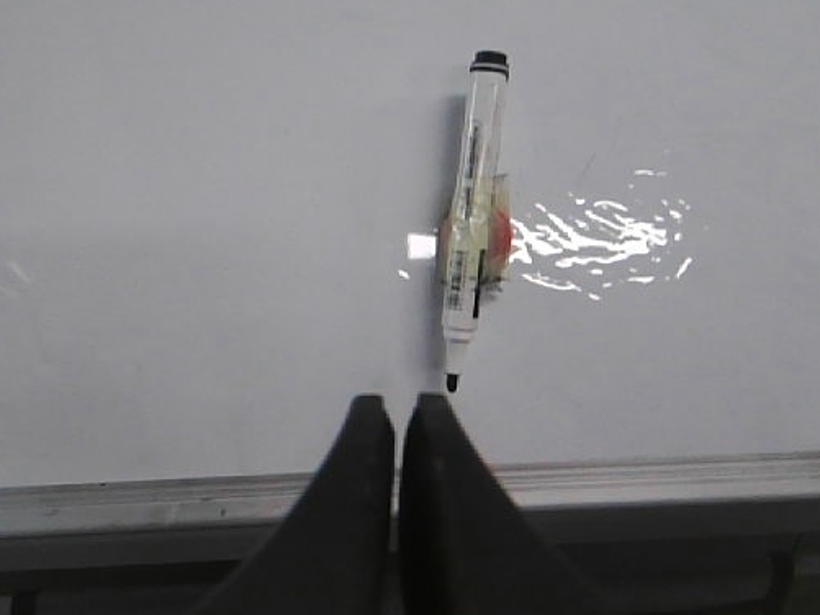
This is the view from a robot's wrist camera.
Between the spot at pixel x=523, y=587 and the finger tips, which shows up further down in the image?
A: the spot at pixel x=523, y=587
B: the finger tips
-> A: the spot at pixel x=523, y=587
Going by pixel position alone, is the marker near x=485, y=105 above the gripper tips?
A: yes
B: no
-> A: yes
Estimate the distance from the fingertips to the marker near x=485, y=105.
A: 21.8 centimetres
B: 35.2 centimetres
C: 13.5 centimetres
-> A: 21.8 centimetres
